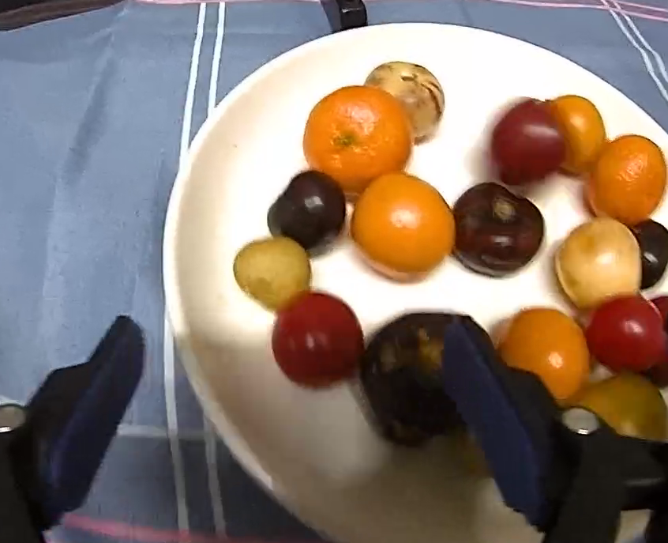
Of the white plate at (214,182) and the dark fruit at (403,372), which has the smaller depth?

The dark fruit

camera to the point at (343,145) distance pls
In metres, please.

0.179 metres

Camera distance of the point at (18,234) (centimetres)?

18.7 centimetres

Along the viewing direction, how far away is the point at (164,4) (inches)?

11.0 inches

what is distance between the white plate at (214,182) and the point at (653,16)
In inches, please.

14.9 inches

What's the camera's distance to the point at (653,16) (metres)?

0.300 metres

